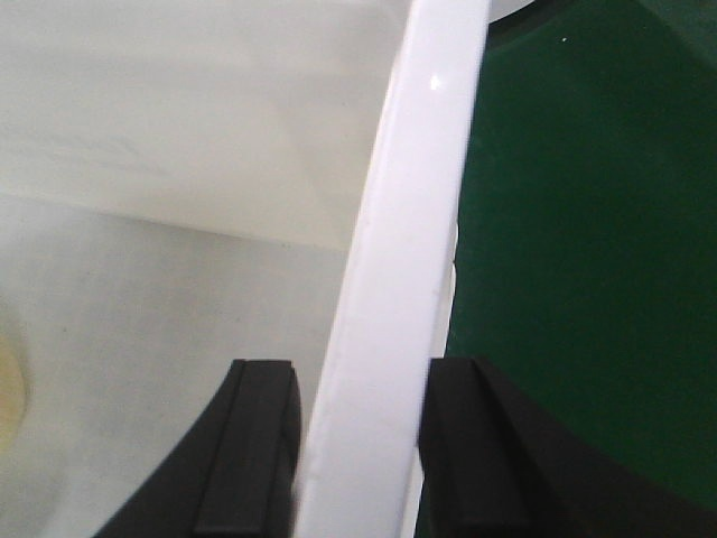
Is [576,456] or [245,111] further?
[245,111]

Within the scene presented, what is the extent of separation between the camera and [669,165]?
44.7cm

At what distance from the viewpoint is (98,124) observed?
0.248 metres

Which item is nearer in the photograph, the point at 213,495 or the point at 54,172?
the point at 213,495

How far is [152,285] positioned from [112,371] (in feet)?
0.177

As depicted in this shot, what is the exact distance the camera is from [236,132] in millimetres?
231

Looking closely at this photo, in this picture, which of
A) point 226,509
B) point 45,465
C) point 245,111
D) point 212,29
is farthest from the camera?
point 45,465

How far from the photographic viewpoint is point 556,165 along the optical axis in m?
0.457

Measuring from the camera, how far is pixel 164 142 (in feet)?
0.823

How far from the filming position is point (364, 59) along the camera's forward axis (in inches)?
6.93

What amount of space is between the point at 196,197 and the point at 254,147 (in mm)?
78

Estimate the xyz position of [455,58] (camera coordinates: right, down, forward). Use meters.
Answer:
(0.021, -0.042, 0.122)

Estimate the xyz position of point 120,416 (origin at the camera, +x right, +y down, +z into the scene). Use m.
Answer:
(-0.133, 0.093, 0.312)

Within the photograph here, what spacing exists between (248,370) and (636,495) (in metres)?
0.067

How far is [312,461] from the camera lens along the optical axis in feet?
0.282

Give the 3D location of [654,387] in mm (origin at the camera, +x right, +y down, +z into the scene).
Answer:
(189, 87, 357)

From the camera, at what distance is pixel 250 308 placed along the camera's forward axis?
32.8 centimetres

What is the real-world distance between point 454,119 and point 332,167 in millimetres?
129

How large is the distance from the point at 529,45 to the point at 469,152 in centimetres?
18.2

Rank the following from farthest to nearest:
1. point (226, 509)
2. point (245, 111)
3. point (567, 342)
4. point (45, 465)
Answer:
point (567, 342), point (45, 465), point (245, 111), point (226, 509)

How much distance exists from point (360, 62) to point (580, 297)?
0.946ft

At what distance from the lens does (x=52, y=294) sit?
0.342 metres

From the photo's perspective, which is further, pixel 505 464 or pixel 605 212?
pixel 605 212
